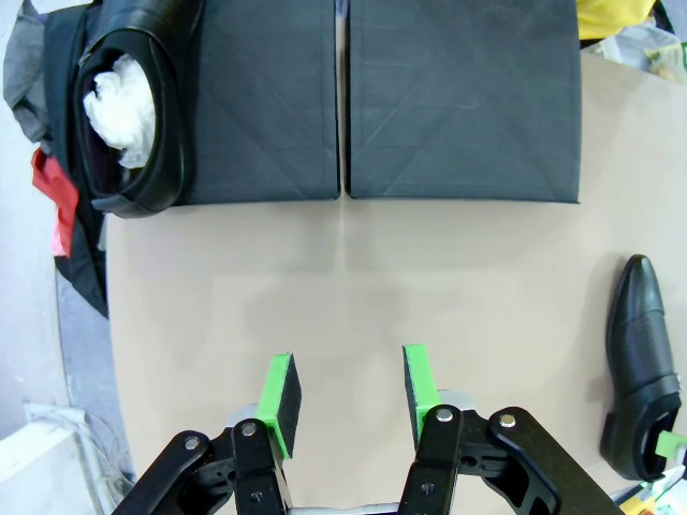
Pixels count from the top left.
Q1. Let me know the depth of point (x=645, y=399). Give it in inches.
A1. approx. 12.4 inches

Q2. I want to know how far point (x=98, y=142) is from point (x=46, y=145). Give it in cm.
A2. approx. 65.6 centimetres

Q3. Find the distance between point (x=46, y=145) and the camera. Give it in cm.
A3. approx. 65.1 centimetres

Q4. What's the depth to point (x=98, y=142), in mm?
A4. approx. 235 millimetres

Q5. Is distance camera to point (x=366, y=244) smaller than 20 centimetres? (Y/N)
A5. N

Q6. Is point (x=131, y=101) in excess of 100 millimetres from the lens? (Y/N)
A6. Y

